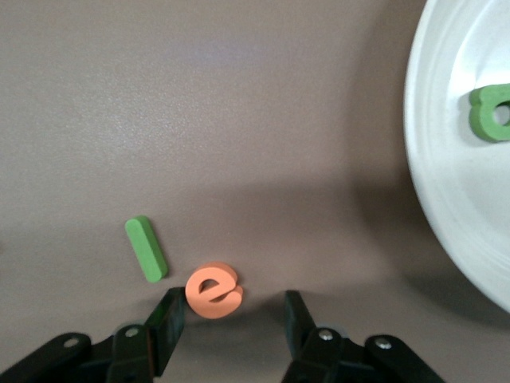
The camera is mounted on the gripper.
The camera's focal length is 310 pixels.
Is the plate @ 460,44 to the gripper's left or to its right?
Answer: right
